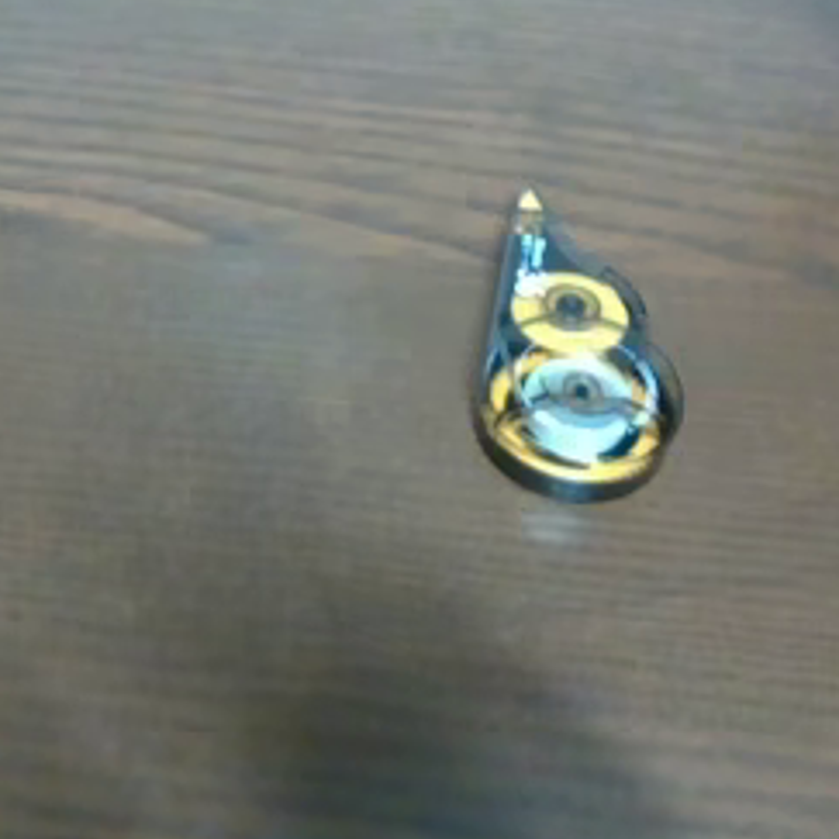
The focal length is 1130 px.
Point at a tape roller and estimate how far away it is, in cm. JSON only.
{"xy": [581, 395], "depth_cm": 25.8}
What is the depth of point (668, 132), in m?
0.340
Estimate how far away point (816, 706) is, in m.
0.226
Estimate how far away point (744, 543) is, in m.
0.250
